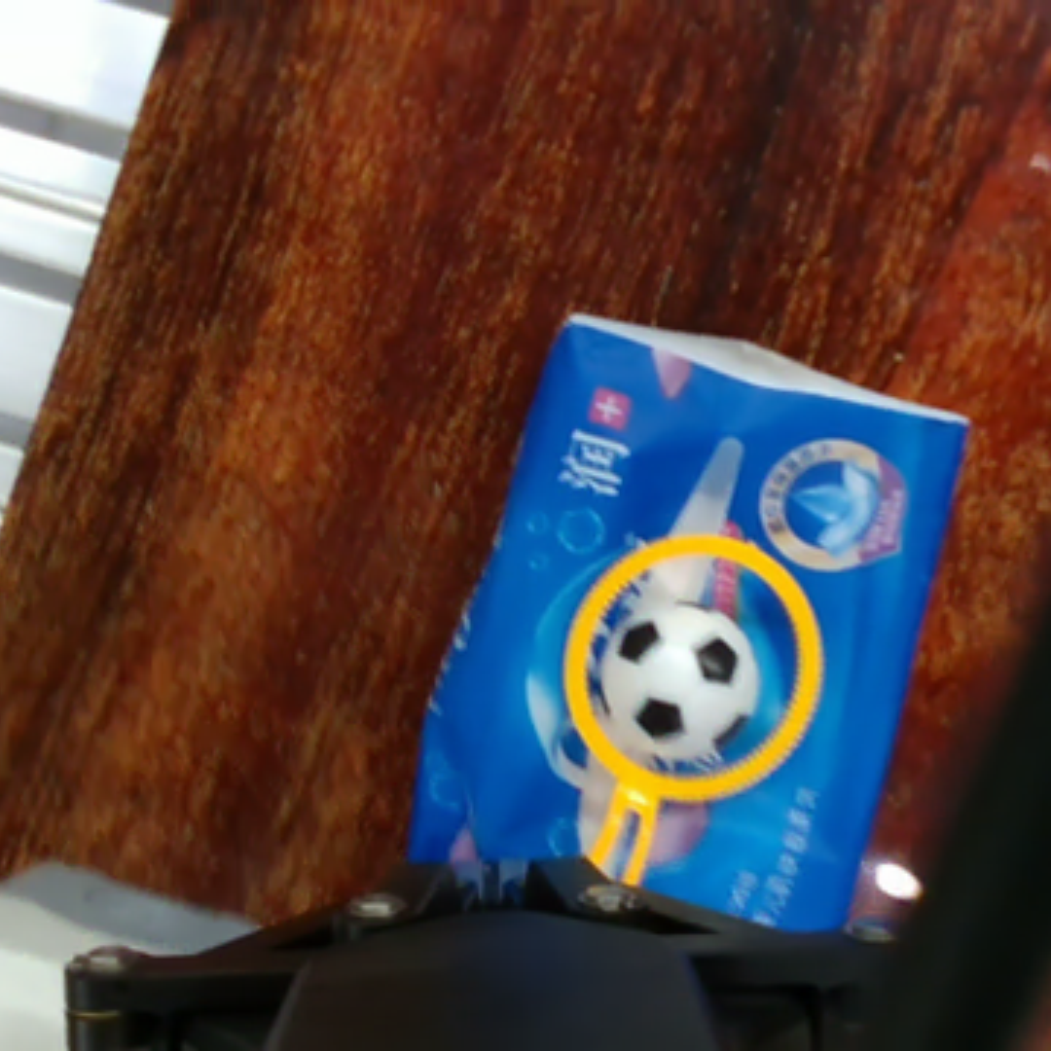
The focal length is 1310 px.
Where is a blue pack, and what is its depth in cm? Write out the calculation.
Pixel: (661, 719)
Edges: (482, 578), (907, 681)
Apparent size = √((907 − 482)² + (681 − 578)²) = 437 px
Real size ≈ 10.0 cm
Distance = focal length × real size / apparent size = 1310 × 10.0 / 437 = 30.0 cm
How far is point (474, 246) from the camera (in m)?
0.34
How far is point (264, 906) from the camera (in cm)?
33.9
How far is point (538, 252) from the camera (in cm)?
34.5
